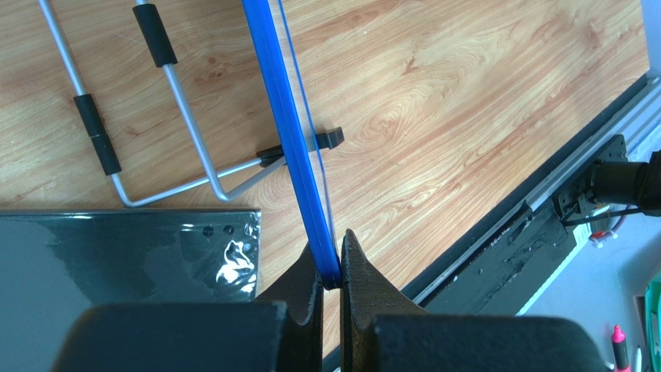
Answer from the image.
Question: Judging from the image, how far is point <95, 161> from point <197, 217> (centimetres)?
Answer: 7.6 centimeters.

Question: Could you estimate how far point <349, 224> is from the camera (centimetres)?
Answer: 34.1 centimeters.

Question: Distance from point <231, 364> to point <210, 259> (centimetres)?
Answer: 25.6 centimeters.

